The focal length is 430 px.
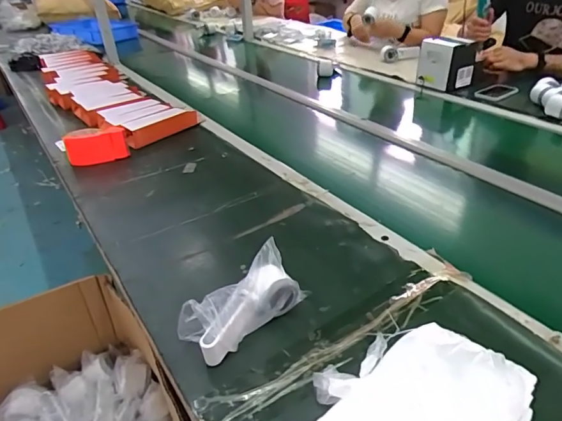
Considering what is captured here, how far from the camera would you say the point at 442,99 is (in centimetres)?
137.0

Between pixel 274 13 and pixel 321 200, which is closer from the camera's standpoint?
pixel 321 200

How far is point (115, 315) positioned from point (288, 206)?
0.415 meters

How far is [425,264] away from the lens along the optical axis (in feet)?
2.255

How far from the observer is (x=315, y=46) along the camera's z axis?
1.917 meters

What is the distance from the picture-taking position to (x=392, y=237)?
0.757 metres

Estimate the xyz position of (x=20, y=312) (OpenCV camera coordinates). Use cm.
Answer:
(-51.3, 20.0, 84.2)

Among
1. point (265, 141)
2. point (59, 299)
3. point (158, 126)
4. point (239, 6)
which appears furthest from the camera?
point (239, 6)

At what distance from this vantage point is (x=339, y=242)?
736 millimetres

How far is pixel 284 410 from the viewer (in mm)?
494

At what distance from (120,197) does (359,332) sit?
60.0 centimetres

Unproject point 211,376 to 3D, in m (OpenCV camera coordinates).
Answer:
(-0.088, 0.209, 0.541)

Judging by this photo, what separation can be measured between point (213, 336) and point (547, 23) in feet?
5.344

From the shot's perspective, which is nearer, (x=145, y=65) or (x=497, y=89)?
(x=497, y=89)

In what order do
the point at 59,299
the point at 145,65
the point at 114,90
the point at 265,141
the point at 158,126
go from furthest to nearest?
the point at 145,65, the point at 265,141, the point at 114,90, the point at 158,126, the point at 59,299

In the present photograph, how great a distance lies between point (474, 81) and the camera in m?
1.416

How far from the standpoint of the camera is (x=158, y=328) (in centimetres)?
60.2

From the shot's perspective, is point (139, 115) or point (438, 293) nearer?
point (438, 293)

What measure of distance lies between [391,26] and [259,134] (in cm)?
75.0

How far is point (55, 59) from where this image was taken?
1887 millimetres

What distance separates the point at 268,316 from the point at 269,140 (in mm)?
1295

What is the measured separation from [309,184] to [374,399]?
0.541 metres

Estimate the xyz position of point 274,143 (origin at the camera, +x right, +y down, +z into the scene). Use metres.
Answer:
(-0.025, -0.281, 1.784)
